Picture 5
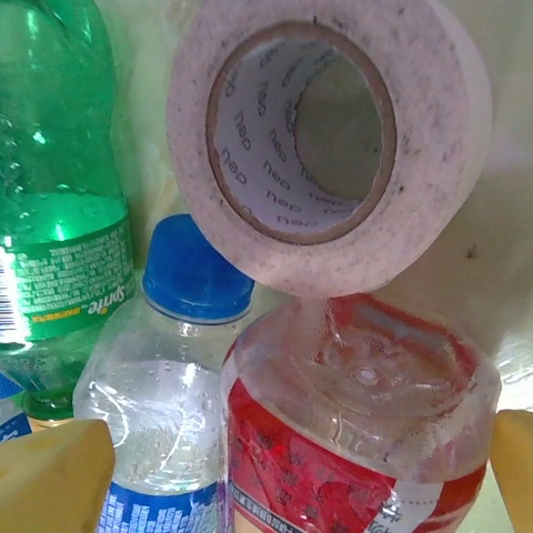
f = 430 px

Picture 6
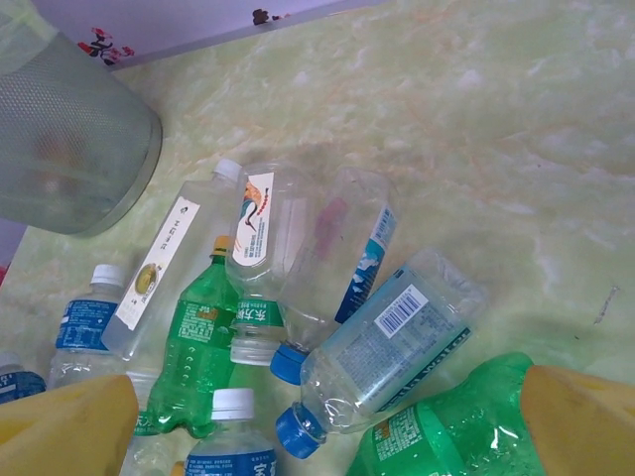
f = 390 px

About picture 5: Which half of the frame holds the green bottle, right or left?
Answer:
left
